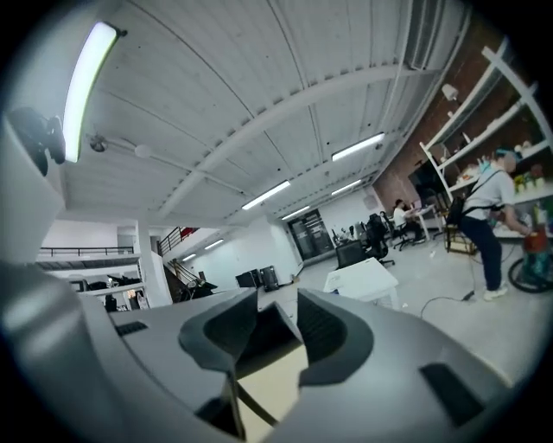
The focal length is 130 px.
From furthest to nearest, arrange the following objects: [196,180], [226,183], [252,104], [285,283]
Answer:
[285,283] > [226,183] > [196,180] > [252,104]

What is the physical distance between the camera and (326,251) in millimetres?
4419

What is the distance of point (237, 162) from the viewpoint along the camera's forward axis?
6.690ft

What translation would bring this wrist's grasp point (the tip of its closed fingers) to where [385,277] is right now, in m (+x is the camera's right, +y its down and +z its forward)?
(0.858, 0.367, 0.717)

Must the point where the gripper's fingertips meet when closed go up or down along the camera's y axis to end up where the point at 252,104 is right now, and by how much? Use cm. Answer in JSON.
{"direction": "up", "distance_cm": 145.6}

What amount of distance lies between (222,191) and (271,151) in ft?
4.51

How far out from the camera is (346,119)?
69.35 inches

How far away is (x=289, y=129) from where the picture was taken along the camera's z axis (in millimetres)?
1725

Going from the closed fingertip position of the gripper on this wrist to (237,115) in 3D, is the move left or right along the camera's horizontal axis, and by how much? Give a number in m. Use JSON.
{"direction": "left", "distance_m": 0.496}

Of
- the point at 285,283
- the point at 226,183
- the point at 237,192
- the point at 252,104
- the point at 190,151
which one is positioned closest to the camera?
the point at 252,104

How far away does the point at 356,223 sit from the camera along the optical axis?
371.9cm

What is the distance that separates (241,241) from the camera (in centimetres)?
465.6

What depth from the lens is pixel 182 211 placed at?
2.70 metres

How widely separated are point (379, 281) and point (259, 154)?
234.8cm

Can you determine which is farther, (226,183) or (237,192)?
(237,192)

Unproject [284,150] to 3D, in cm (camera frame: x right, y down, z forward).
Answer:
(10.4, -134.8, 216.4)

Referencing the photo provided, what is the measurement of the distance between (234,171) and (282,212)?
9.383 ft

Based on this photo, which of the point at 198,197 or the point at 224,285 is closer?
the point at 198,197

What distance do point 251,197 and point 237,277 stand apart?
9.973ft

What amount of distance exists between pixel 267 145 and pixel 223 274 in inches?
180.11

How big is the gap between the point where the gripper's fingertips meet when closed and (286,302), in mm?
3476

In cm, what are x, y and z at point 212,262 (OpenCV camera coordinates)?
(-266.5, 151.6, 474.9)

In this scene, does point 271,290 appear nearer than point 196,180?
No

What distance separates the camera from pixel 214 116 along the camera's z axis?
1.15 meters

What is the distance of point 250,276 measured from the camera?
448.7cm

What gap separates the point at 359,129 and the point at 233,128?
2410mm

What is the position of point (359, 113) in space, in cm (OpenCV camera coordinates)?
(140.1, -194.1, 165.0)
